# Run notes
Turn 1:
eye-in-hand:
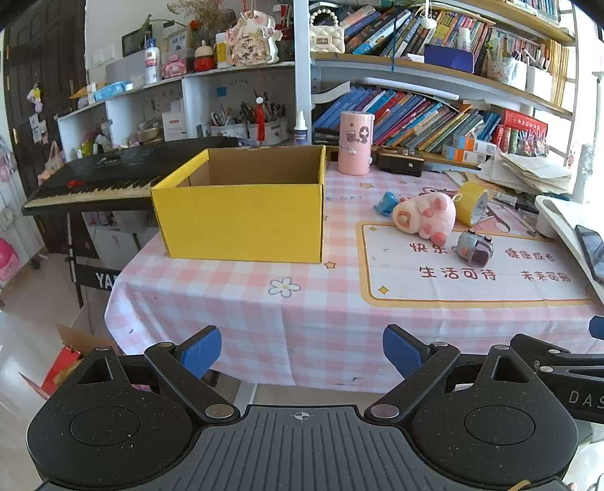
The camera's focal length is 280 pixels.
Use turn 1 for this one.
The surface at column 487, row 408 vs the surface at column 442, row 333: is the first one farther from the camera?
nope
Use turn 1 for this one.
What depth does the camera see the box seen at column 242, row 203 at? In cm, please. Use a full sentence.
Along the camera's viewing axis, the box seen at column 242, row 203 is 33.6 cm out.
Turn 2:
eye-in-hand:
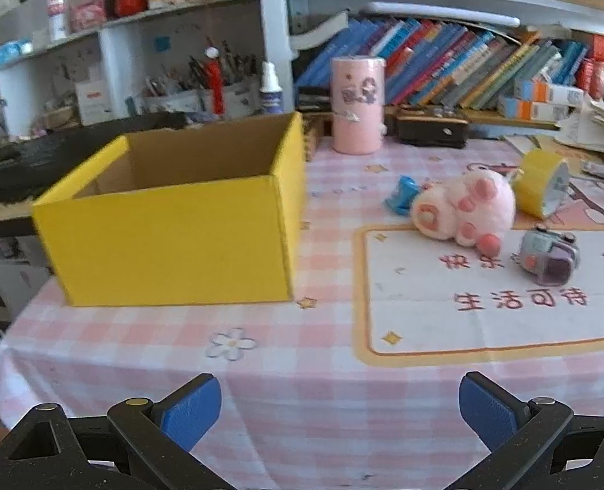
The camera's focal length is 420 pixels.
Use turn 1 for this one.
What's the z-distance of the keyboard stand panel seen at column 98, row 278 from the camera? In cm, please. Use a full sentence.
The depth of the keyboard stand panel seen at column 98, row 278 is 96.7 cm.
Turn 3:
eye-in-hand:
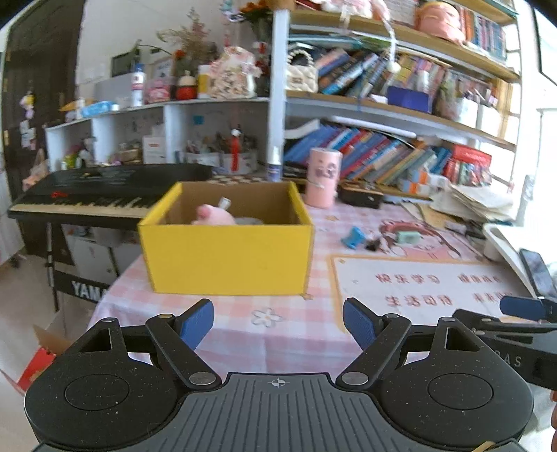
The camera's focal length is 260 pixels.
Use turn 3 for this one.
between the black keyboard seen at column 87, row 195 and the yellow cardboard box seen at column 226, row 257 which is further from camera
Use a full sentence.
Measured from the camera, the farther of the black keyboard seen at column 87, row 195 and the yellow cardboard box seen at column 226, row 257 is the black keyboard.
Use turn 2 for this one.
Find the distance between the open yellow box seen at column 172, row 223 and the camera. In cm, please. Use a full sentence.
The range from the camera to the open yellow box seen at column 172, row 223 is 31.6 cm.
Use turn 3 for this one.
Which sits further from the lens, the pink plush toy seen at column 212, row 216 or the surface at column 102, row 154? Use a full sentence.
Of the surface at column 102, row 154 and the pink plush toy seen at column 212, row 216, the more distant from the viewpoint is the surface at column 102, row 154.
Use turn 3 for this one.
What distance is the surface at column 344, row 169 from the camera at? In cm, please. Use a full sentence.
The surface at column 344, row 169 has a depth from the camera of 84.6 cm.
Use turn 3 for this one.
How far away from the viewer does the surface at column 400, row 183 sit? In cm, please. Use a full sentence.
From where the picture was taken, the surface at column 400, row 183 is about 82.1 cm away.
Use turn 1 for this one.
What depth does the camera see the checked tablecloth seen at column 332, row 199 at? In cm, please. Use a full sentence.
The checked tablecloth seen at column 332, row 199 sits 56.1 cm from the camera.
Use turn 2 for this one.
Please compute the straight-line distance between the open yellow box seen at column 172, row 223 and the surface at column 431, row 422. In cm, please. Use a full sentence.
The open yellow box seen at column 172, row 223 and the surface at column 431, row 422 are 25.1 cm apart.
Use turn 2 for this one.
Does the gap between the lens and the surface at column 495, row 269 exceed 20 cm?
yep
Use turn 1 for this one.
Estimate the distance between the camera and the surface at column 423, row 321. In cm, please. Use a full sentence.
The surface at column 423, row 321 is at a depth of 30.5 cm.
